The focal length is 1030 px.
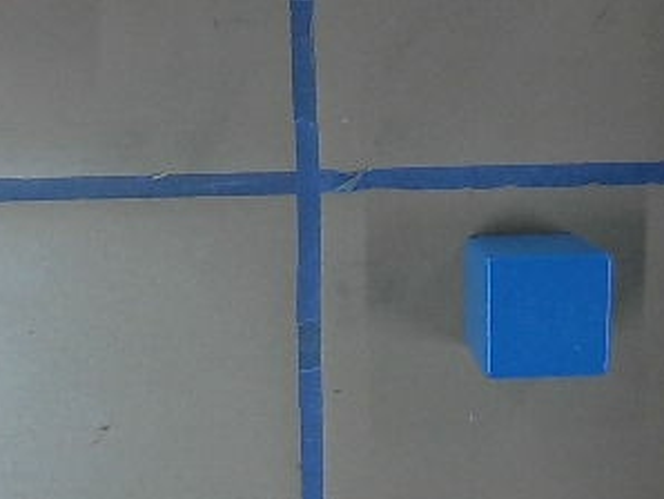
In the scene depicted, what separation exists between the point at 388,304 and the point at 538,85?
113 millimetres

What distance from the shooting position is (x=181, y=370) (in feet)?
1.509

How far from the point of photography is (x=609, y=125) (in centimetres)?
44.7

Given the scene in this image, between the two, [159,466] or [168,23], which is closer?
[168,23]

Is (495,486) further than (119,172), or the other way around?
(495,486)

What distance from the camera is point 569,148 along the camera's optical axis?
44.8 centimetres

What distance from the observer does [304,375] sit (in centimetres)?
46.2

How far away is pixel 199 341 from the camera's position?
0.458m

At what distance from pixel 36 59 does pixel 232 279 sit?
0.415 ft

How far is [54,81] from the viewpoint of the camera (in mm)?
436

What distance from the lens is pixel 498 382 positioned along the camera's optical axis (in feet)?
1.524

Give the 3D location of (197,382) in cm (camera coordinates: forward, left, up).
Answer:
(46.1, 6.1, -6.0)

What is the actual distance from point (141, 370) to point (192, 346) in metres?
0.026

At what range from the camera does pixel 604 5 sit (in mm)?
438

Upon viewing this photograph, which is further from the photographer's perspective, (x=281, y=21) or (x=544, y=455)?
(x=544, y=455)

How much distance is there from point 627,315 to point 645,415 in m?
0.048

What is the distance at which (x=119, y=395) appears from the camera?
0.461 metres

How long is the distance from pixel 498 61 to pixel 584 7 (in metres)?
0.042

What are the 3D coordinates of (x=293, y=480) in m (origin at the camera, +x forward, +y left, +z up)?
(0.470, 0.018, -0.106)

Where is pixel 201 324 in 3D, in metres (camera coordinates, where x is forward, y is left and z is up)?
(0.457, 0.058, -0.033)

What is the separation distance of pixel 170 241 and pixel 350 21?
123mm
